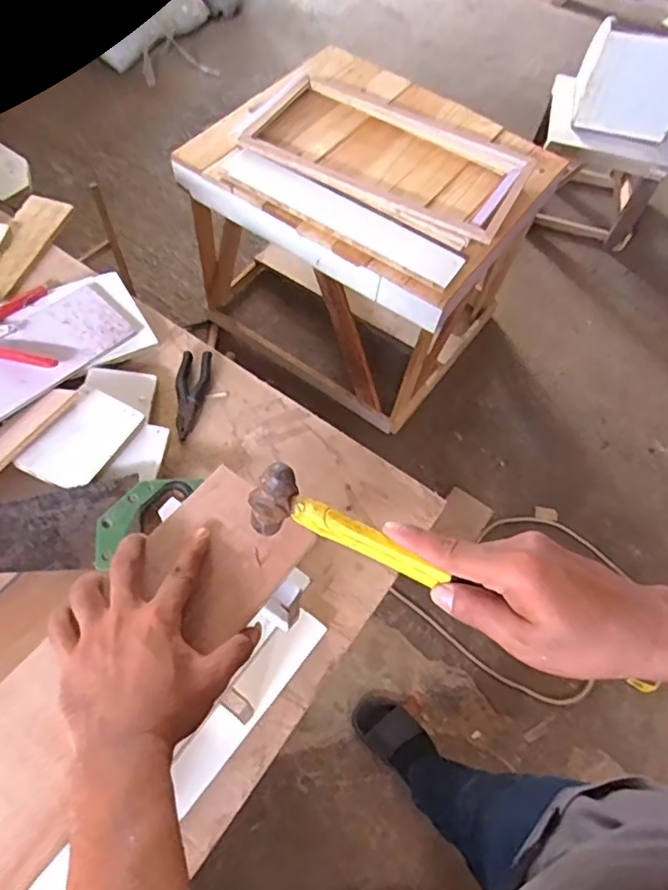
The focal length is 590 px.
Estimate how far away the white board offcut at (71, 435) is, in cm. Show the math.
Edge pixels: (42, 481), (123, 402)
True span ≈ 14.8 cm
Apparent span = √((123 - 42)² + (481 - 402)²) = 113 px
Depth = focal length · true span / apparent span = 590 · 14.8 / 113 = 77.3 cm
